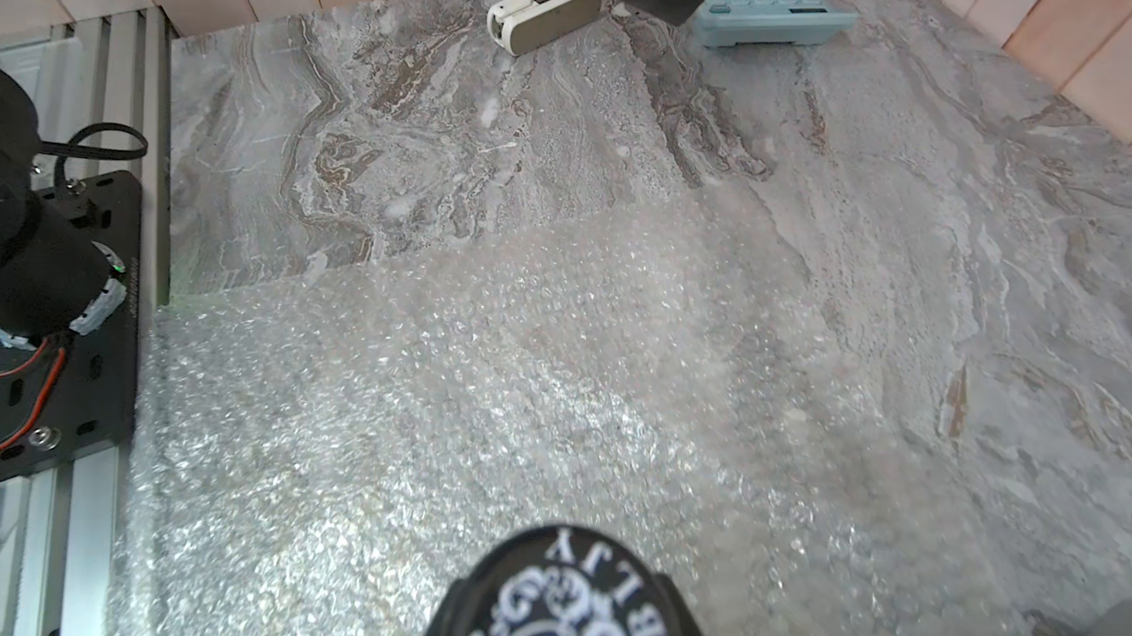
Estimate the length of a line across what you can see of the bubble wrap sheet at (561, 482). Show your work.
True span ≈ 43.6 cm
Edges: (129, 482), (953, 482)
Apparent span = 953 - 129 = 824 px
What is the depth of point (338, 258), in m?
0.348
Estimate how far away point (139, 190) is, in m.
0.366
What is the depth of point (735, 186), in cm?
38.3
